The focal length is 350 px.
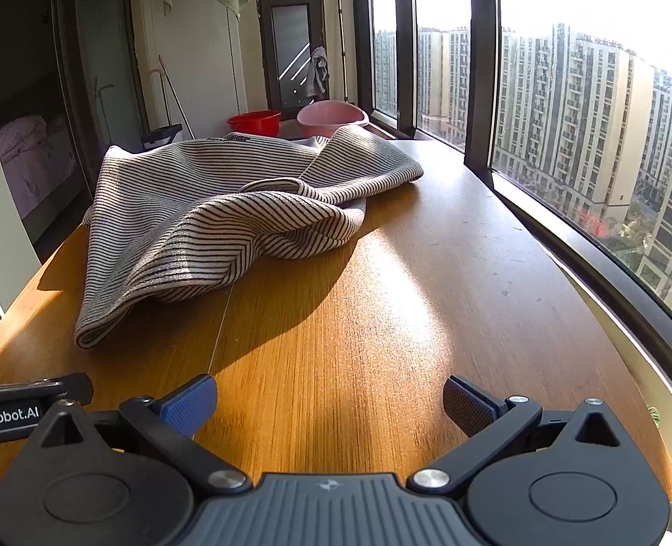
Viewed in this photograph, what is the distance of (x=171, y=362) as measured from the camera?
0.669 ft

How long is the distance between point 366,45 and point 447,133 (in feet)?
3.596

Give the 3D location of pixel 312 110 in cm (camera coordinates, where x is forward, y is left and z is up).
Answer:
(205.6, 14.5, 103.9)

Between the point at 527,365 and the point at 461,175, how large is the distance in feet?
1.082

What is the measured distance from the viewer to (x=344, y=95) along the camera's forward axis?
7.340 feet

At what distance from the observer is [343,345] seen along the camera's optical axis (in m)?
0.217

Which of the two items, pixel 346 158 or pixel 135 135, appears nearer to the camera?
pixel 346 158

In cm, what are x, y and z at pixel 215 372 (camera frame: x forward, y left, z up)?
(19.9, 7.4, -6.0)

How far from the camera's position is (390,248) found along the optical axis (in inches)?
12.04

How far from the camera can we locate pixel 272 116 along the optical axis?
1.978 metres

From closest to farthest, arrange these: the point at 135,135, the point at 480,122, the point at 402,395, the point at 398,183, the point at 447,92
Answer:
the point at 402,395 → the point at 398,183 → the point at 480,122 → the point at 447,92 → the point at 135,135

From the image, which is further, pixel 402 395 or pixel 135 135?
pixel 135 135

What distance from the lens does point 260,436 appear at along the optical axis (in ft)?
0.537

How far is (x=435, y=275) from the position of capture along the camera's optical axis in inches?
10.76

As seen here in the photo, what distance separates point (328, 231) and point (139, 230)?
19.2cm

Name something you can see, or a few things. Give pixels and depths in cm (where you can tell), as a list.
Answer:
- pink basin [332,117]
- red basin [254,122]: 194.0 cm

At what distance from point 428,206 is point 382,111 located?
207.5 cm

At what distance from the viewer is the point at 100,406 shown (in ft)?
0.560
